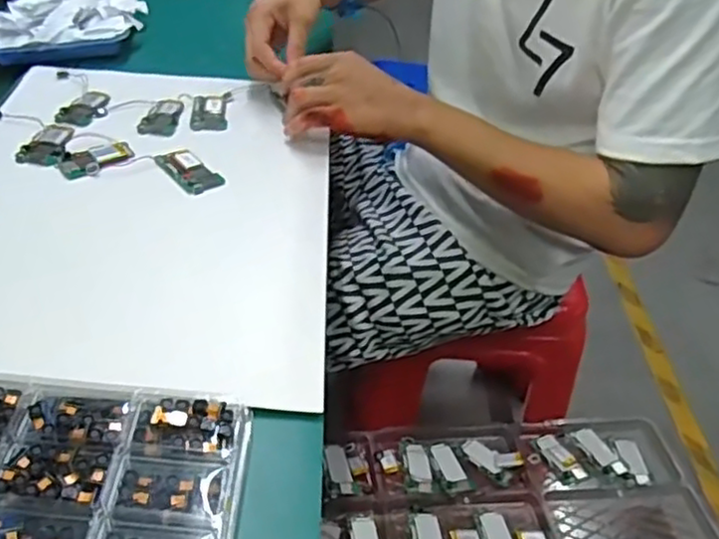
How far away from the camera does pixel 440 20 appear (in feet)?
2.763

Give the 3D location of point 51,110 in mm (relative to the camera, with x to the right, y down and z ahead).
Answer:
(-322, -166, 698)

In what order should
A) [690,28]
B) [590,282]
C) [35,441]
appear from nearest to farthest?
[35,441], [690,28], [590,282]

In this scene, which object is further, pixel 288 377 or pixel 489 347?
pixel 489 347

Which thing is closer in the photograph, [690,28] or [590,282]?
[690,28]

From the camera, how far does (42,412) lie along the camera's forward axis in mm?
391

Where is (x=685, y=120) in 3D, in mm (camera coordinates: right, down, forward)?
(265, -122, 616)

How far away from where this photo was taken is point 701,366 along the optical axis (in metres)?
1.502

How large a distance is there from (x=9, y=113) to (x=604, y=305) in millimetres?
1303

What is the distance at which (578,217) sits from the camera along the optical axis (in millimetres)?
665

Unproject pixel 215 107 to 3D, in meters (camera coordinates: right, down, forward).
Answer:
(-0.157, -0.175, 0.745)

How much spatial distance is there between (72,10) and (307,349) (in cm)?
60.4

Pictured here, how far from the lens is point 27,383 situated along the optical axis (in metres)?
0.406

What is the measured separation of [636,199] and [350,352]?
377 mm

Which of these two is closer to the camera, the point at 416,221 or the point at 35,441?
the point at 35,441

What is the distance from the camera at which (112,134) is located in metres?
0.679

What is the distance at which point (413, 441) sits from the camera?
860 millimetres

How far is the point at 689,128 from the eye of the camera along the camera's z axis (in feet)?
2.025

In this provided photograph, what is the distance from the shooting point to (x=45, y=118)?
0.687m

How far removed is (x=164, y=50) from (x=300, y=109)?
0.984ft

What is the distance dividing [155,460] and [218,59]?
2.134 feet

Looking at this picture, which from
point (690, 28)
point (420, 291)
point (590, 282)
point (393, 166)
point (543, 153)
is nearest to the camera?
point (690, 28)

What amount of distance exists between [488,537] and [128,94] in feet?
2.035
